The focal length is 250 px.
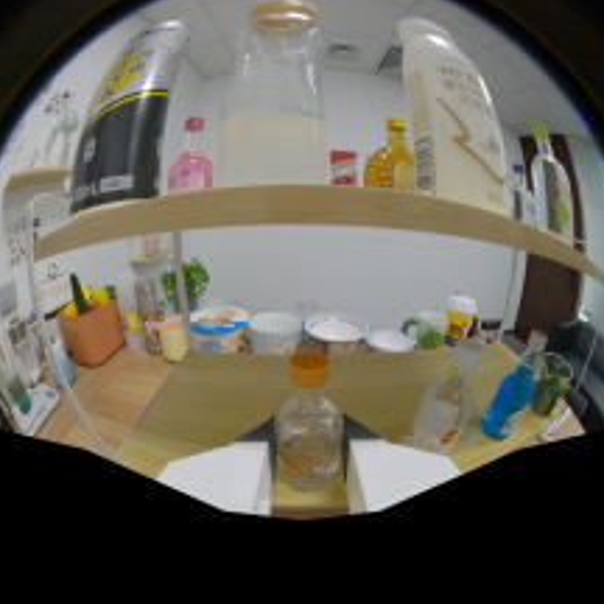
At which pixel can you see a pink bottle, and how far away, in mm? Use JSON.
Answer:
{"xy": [191, 160], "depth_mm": 165}

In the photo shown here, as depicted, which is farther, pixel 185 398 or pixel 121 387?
pixel 121 387

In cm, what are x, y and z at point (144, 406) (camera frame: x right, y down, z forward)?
(-31.0, 20.7, 37.2)

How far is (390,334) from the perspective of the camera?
0.607 meters

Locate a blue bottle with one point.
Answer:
[513, 395]

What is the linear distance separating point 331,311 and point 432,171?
78.62 inches

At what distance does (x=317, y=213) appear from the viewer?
0.200ft

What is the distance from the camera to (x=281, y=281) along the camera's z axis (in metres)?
1.978

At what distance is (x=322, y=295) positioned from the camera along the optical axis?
2019mm

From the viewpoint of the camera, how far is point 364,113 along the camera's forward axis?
150.9 centimetres

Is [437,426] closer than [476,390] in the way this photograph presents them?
Yes

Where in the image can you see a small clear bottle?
(308, 437)

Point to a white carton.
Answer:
[451, 113]

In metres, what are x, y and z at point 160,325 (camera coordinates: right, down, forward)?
(-0.354, 0.060, 0.538)

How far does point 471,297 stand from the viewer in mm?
2028

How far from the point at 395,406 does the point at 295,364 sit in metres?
0.152

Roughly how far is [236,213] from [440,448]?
0.174 m

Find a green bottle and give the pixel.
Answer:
(549, 384)

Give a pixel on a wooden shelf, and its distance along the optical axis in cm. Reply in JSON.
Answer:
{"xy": [311, 205], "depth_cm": 6.0}

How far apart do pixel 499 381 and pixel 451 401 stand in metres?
0.182

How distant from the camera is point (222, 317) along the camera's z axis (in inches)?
21.06

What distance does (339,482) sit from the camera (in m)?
0.131

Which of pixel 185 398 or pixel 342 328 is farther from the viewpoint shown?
pixel 342 328
